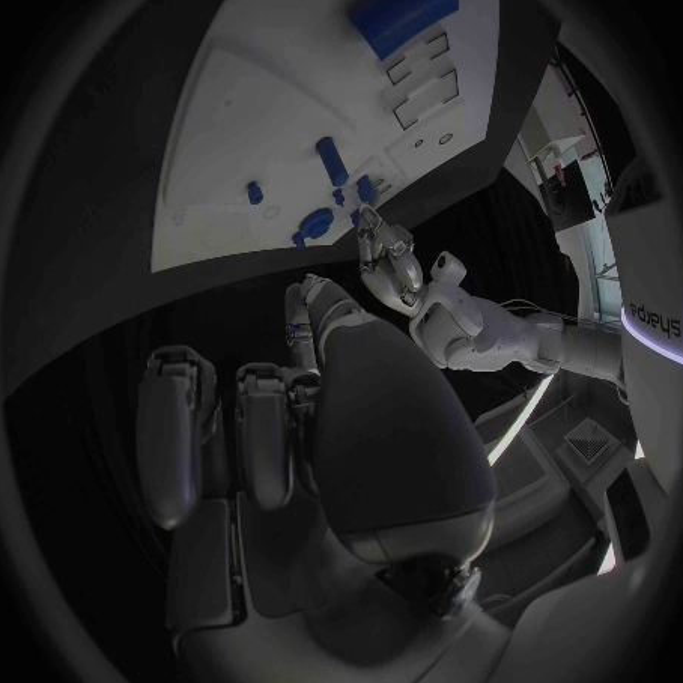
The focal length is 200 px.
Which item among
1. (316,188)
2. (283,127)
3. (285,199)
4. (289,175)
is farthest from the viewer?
(316,188)

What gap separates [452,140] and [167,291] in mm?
473

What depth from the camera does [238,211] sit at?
0.198m

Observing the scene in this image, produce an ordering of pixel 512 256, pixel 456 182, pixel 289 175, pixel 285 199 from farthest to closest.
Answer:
pixel 512 256 → pixel 456 182 → pixel 285 199 → pixel 289 175

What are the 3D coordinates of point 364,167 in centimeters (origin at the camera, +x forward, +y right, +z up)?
(23.5, 3.2, 19.0)

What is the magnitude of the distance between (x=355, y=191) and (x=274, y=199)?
6.14 inches

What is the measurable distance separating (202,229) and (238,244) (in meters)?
0.079

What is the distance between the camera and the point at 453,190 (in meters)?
0.469

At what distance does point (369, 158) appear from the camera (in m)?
0.224

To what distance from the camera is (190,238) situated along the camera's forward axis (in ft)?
0.597

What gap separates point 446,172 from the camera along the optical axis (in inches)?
13.56

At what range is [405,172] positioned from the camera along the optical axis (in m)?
0.284

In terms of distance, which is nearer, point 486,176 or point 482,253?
point 486,176

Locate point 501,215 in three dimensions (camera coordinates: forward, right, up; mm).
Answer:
(963, 1035, 657)

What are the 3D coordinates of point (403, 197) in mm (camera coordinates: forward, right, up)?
(408, 144, 266)

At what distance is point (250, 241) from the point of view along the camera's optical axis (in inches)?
10.76

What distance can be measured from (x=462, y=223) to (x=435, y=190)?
0.795m

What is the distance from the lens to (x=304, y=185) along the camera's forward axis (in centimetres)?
20.2

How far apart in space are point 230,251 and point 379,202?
28.9 cm

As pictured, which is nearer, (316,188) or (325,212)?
(316,188)

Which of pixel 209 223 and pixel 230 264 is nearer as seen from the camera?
pixel 209 223

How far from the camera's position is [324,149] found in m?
0.150

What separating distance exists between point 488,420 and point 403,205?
245.1 cm
